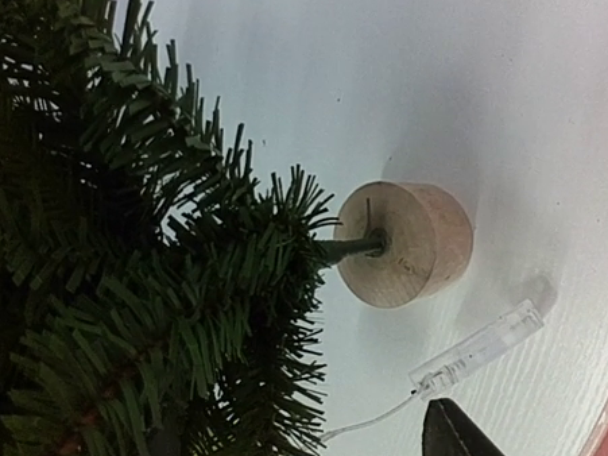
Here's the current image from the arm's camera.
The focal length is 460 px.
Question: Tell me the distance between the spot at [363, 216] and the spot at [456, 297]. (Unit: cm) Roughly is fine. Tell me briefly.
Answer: Roughly 8 centimeters.

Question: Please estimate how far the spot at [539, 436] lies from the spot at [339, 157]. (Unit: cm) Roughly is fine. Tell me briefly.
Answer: Best guess: 24 centimeters.

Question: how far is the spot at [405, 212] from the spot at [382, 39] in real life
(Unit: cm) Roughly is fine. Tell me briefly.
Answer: Approximately 14 centimeters.

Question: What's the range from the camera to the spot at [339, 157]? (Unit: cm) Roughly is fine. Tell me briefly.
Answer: Estimated at 35 centimeters.

